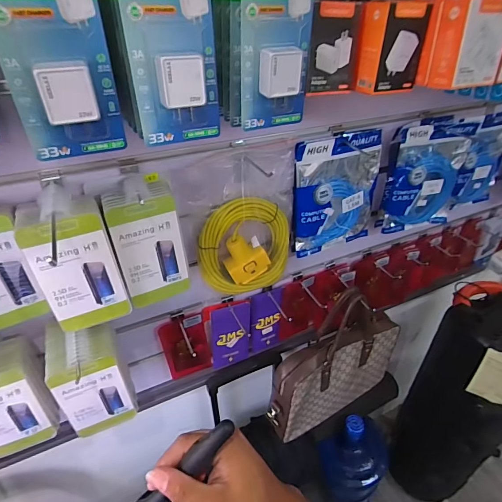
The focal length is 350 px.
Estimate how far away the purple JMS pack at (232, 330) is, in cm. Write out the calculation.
Edges: (230, 304), (231, 364)
True size ≈ 12.8 cm
Apparent size = √((231 - 230)² + (364 - 304)²) = 60 px
Depth = focal length · true size / apparent size = 350 · 12.8 / 60 = 74.7 cm
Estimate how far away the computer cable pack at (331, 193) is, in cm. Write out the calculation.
Edges: (380, 129), (297, 257)
True size ≈ 28.7 cm
Apparent size = √((380 - 297)² + (257 - 129)²) = 153 px
Depth = focal length · true size / apparent size = 350 · 28.7 / 153 = 65.7 cm
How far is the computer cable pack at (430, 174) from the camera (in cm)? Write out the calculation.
Edges: (441, 117), (401, 230)
True size ≈ 24.8 cm
Apparent size = √((441 - 401)² + (230 - 117)²) = 120 px
Depth = focal length · true size / apparent size = 350 · 24.8 / 120 = 72.3 cm
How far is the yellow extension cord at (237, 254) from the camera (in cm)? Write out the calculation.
Edges: (242, 197), (242, 293)
True size ≈ 17.2 cm
Apparent size = 293 - 197 = 96 px
Depth = focal length · true size / apparent size = 350 · 17.2 / 96 = 62.7 cm
